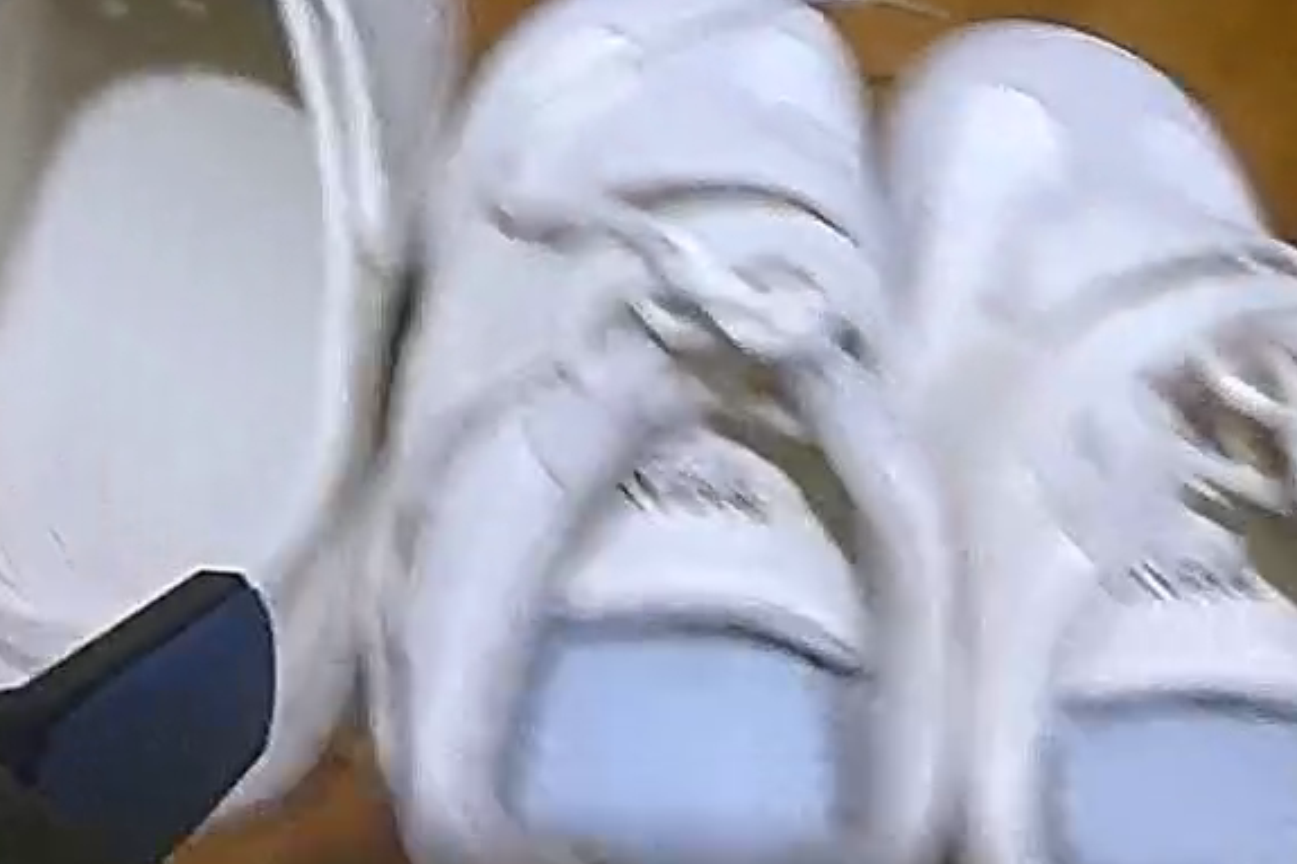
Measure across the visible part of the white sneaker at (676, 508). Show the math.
Physical size ~ 9.2 cm
Edge pixels: (382, 508), (934, 508)
Apparent size = 934 - 382 = 552 px
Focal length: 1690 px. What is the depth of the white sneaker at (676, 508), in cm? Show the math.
Distance = focal length * physical size / apparent size = 1690 * 9.2 / 552 = 28.2 cm
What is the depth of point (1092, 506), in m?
0.284
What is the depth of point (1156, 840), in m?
0.261
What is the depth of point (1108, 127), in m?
0.363
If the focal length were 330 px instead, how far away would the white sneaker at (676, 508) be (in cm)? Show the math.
Distance = focal length * physical size / apparent size = 330 * 9.2 / 552 = 5.5 cm
